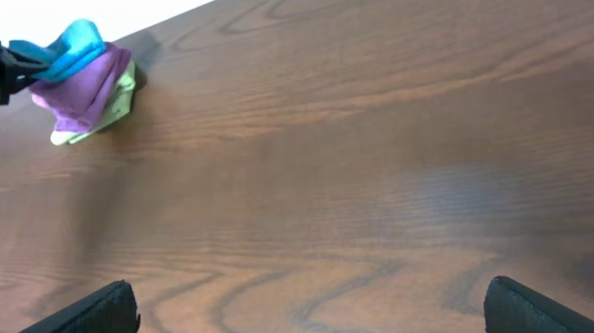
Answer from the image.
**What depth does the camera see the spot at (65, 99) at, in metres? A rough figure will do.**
0.58

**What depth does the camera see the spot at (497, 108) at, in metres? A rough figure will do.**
0.35

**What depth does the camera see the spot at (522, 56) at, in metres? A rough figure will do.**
0.36

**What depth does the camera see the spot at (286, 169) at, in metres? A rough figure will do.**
0.42

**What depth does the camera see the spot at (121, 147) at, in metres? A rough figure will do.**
0.59

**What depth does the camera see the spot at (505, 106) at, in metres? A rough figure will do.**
0.34

